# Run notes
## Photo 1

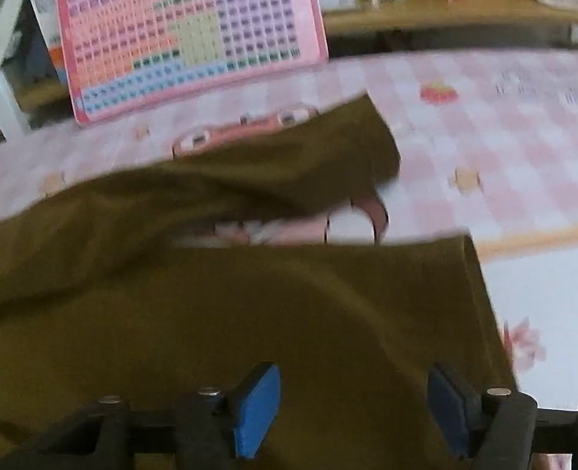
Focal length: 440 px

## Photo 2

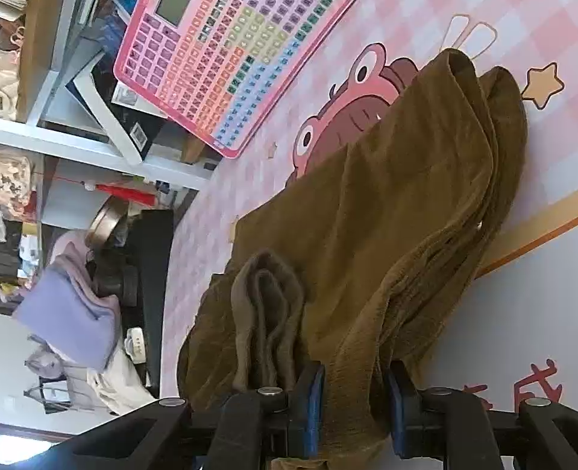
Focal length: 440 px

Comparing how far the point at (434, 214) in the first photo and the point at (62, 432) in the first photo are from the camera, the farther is the point at (434, 214) in the first photo.
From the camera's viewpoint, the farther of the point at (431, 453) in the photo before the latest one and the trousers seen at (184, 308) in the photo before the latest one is the trousers seen at (184, 308) in the photo before the latest one.
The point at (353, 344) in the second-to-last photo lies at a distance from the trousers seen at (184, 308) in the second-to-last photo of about 105 mm.
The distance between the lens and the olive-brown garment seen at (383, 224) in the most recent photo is 255 mm.
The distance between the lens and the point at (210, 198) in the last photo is 669 mm.
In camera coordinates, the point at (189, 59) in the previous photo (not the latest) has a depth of 485 mm.
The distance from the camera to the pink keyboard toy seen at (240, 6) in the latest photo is 436 mm.
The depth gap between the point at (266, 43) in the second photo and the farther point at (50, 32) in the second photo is 85 mm.
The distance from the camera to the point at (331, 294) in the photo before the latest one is 242 mm.
